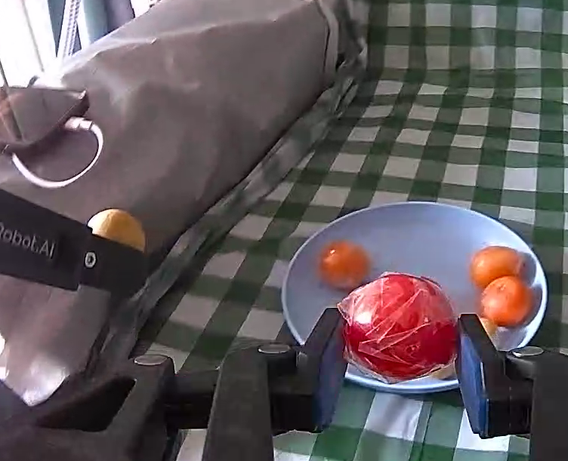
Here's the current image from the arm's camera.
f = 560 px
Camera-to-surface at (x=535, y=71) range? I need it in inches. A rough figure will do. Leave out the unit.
25
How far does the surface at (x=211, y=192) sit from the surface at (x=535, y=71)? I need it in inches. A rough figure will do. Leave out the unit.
17
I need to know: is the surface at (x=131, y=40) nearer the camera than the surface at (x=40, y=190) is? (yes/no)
no
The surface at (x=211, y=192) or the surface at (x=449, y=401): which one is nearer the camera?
surface at (x=449, y=401)
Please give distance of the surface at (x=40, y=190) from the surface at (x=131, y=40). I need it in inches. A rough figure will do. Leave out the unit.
8
